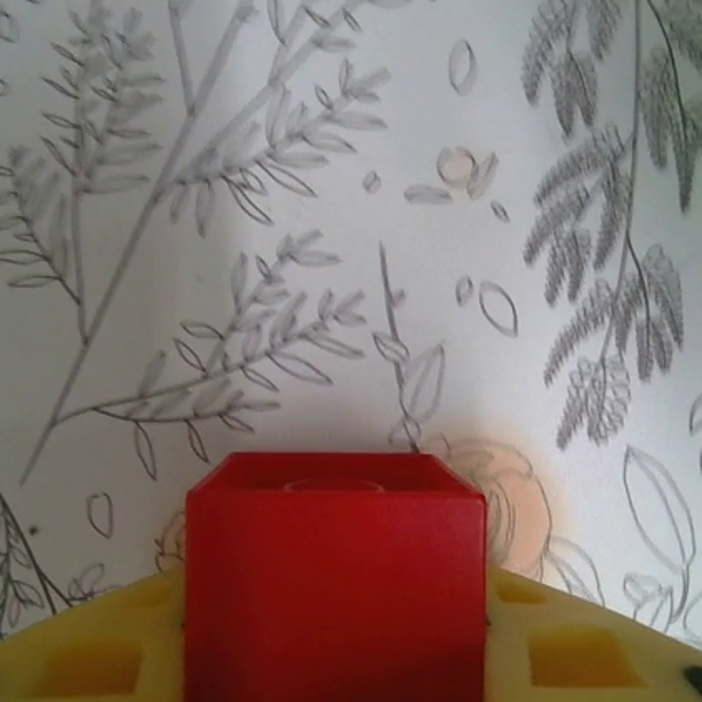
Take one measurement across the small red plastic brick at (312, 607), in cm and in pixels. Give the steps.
True size ≈ 3.0 cm
Edge pixels: (187, 607), (484, 607)
Size in pixels = 484 - 187 = 297 px
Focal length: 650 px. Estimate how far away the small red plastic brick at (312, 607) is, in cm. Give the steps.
Distance = focal length · true size / size in pixels = 650 · 3.0 / 297 = 6.6 cm
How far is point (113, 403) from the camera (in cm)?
10.2
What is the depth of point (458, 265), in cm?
10.3
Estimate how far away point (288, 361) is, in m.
0.10
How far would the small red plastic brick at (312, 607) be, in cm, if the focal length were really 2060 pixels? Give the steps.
Distance = focal length · true size / size in pixels = 2060 · 3.0 / 297 = 20.8 cm
